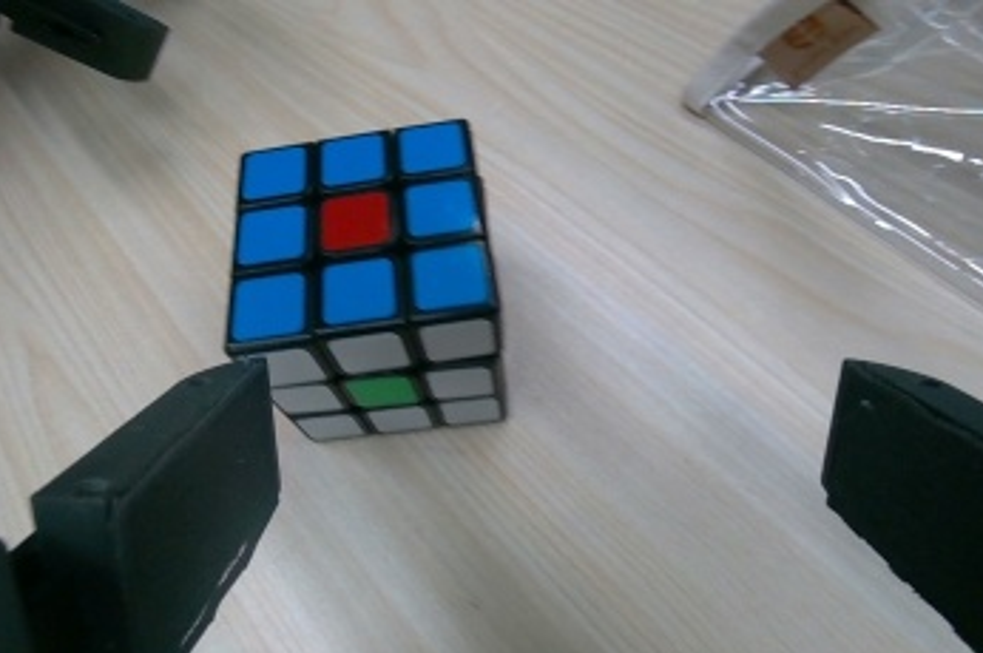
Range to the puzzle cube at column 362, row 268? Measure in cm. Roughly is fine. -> 13 centimetres.
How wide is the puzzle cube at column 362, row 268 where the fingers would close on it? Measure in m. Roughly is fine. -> 0.05 metres.
